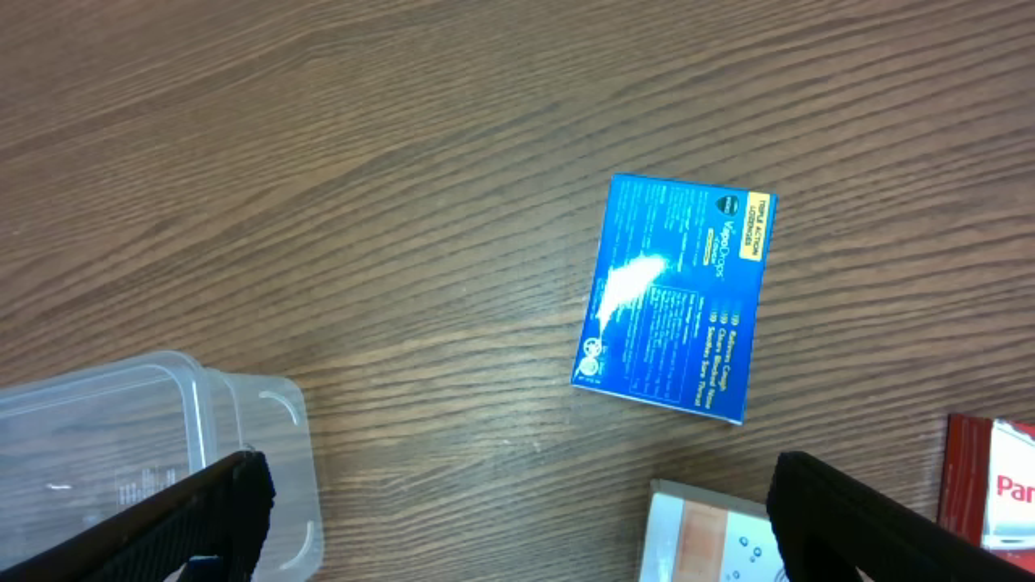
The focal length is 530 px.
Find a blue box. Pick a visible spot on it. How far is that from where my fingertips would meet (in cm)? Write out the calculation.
Where the fingertips would meet: pixel (511, 481), depth ≈ 9.5 cm
Blue box: pixel (663, 356), depth ≈ 25.7 cm
Forward = object depth - fingertip depth = 25.7 - 9.5 = 16.2 cm
Right of the fingertips ≈ 7.4 cm
Down from the fingertips ≈ -0.2 cm
Distance = √(forward² + right² + down²) = √(16.2² + 7.4² + (-0.2)²) = 17.8 cm
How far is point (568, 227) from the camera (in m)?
0.30
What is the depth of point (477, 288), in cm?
30.6
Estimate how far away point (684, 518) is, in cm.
23.0
